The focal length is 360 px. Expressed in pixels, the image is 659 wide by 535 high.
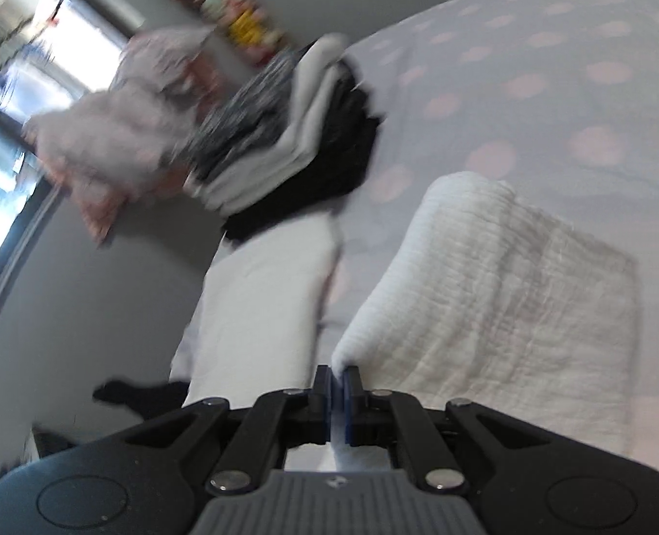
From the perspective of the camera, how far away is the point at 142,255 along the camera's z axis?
1.328 m

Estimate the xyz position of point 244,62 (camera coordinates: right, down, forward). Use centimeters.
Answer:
(-51.3, -123.4, 189.0)

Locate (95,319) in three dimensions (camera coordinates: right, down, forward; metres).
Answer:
(-0.875, 0.179, 1.145)

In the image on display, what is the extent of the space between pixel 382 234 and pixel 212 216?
1311 millimetres

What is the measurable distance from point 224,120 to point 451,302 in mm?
483

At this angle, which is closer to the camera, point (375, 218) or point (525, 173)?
point (525, 173)

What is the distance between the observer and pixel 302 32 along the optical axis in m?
1.793

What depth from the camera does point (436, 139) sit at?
0.507 metres

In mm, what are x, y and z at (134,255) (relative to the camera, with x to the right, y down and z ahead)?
(-777, -57, 1302)

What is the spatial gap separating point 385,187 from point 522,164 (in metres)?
0.201

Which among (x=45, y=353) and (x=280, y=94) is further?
(x=45, y=353)

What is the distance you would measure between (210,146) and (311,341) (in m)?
0.341

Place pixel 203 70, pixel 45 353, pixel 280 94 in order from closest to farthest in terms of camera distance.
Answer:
1. pixel 280 94
2. pixel 45 353
3. pixel 203 70

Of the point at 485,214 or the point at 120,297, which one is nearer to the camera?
the point at 485,214

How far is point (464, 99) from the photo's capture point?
52.1 cm

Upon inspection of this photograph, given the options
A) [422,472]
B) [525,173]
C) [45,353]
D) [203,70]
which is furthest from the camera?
[203,70]

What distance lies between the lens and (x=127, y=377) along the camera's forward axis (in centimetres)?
120.5

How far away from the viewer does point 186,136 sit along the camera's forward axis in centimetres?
120.7

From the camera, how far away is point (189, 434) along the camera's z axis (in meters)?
0.070

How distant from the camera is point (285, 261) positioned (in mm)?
505

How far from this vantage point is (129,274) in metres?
1.279

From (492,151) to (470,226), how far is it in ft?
1.055

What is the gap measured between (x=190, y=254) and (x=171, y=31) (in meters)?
1.073
